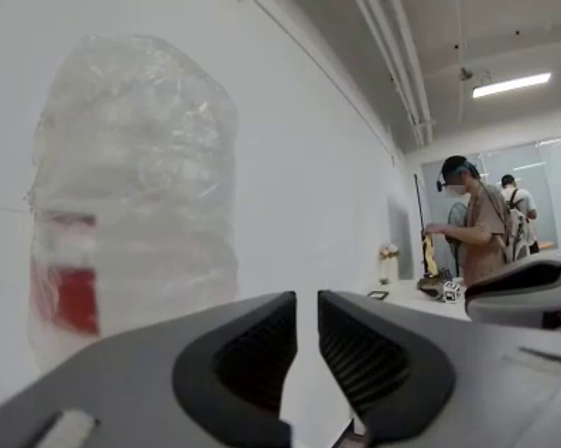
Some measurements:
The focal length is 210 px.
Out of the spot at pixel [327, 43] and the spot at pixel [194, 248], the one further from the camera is the spot at pixel [327, 43].
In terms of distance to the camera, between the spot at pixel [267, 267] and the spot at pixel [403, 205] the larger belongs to the spot at pixel [403, 205].
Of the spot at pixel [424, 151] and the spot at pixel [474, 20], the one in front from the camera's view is the spot at pixel [474, 20].
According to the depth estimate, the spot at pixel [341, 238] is 102 cm from the camera.
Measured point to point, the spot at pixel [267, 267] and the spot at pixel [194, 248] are 44 cm apart.
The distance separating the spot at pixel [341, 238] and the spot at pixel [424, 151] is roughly 344 cm.
